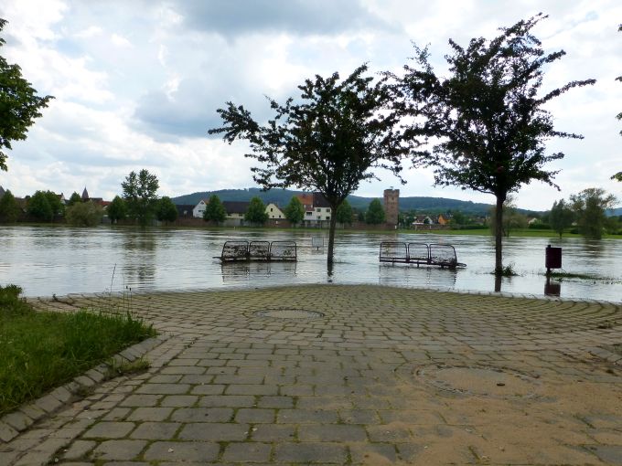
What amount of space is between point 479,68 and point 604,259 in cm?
1583

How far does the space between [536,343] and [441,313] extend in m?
2.15

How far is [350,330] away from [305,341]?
3.20ft

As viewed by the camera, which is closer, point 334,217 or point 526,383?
point 526,383

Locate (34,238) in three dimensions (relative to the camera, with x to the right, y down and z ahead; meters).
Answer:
(-19.81, 0.43, 34.91)

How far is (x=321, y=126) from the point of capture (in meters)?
18.6

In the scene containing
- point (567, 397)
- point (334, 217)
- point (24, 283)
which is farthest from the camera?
point (334, 217)

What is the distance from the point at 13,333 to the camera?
5215mm

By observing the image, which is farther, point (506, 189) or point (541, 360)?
point (506, 189)

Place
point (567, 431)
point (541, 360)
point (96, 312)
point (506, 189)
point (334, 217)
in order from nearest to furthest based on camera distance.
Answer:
1. point (567, 431)
2. point (541, 360)
3. point (96, 312)
4. point (506, 189)
5. point (334, 217)

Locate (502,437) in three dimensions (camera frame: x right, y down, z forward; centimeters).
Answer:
(129, 137, 328)

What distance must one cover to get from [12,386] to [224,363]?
1940mm

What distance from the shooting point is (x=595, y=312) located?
8.58m

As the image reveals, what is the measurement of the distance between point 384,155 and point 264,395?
16.2 meters

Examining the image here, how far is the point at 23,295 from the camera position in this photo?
9.94 meters

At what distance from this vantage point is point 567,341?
6344 mm

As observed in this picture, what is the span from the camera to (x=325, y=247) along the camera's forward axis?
111 feet

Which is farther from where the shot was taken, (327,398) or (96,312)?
(96,312)

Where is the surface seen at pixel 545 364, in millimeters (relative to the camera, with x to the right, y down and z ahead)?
(2506, 1402, 5207)

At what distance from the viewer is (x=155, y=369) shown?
15.5 ft

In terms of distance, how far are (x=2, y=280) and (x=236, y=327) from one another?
29.1 ft

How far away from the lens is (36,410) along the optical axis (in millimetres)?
3512

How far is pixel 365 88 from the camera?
1892cm
